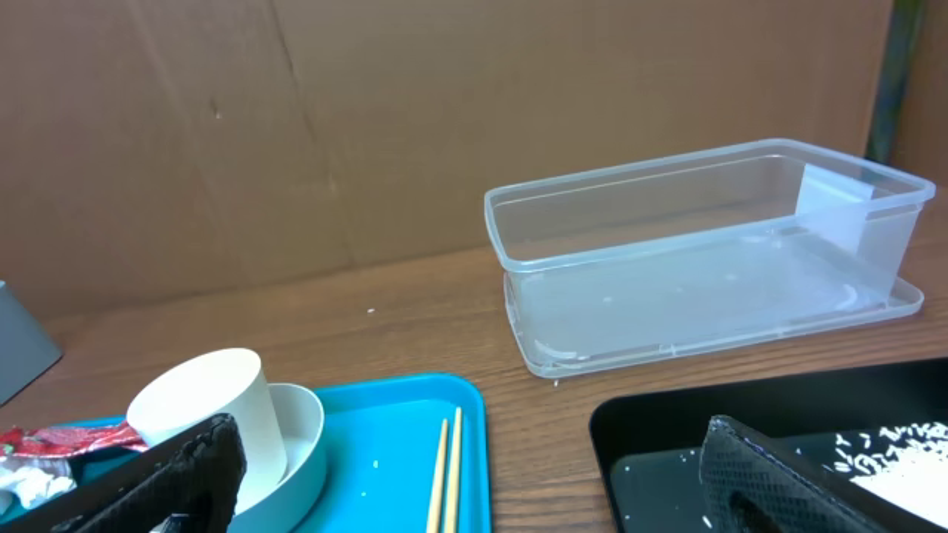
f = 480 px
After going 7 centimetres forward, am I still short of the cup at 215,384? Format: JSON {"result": true}
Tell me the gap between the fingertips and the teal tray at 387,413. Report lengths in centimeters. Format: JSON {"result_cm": 29.6}
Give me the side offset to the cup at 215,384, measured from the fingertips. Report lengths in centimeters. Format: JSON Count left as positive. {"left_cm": 15.6}
